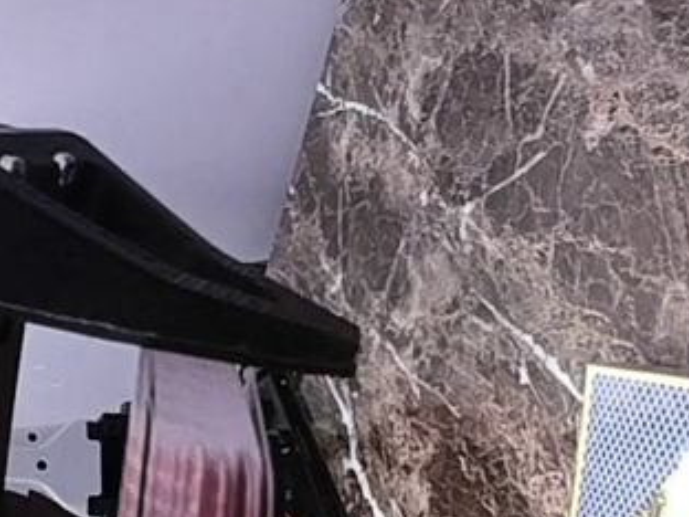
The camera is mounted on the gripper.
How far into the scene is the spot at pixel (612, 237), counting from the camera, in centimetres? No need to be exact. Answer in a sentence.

The distance between the lens and the spot at pixel (612, 237) is 27 centimetres.

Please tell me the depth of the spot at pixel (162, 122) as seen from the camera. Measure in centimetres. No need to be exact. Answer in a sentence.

The estimated depth of the spot at pixel (162, 122) from the camera is 58 centimetres.

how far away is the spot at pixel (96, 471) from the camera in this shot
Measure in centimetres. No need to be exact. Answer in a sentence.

The z-distance from the camera to the spot at pixel (96, 471) is 42 centimetres.

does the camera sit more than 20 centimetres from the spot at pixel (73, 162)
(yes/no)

no

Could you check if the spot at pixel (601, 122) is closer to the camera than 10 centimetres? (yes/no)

no

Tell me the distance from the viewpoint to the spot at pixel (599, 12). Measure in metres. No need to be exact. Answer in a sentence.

Looking through the camera, the spot at pixel (599, 12) is about 0.28 metres away.

